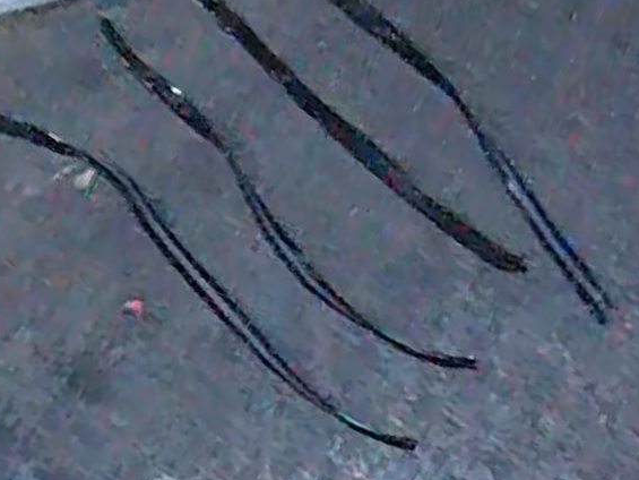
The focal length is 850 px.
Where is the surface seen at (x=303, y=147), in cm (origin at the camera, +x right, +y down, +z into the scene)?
(-1.3, -7.6, 71.2)

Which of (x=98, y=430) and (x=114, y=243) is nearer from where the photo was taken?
(x=98, y=430)

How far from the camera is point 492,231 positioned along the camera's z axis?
66.8 centimetres

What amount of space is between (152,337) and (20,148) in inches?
8.83

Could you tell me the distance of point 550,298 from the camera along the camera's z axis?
636 mm

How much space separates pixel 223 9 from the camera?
31.78 inches

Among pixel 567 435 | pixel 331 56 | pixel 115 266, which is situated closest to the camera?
pixel 567 435

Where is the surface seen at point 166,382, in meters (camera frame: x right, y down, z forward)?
(-0.111, 0.103, 0.611)

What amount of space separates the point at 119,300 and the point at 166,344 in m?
0.054

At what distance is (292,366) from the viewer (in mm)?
616

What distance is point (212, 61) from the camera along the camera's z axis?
77.1 cm

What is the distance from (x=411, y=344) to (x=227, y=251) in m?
0.161

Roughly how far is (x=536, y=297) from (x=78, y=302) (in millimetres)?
347

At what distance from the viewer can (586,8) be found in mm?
776

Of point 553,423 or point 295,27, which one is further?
point 295,27

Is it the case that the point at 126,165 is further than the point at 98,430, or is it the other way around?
the point at 126,165

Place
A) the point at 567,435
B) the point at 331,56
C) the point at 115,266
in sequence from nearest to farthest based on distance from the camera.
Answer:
the point at 567,435 → the point at 115,266 → the point at 331,56

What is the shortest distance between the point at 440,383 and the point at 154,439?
20.7 centimetres

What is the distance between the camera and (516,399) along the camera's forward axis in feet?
1.961

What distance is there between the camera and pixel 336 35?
76.4cm

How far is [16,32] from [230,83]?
0.212 m

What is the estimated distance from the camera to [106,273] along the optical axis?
2.160 ft

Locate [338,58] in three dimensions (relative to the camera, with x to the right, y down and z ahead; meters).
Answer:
(0.017, -0.158, 0.753)
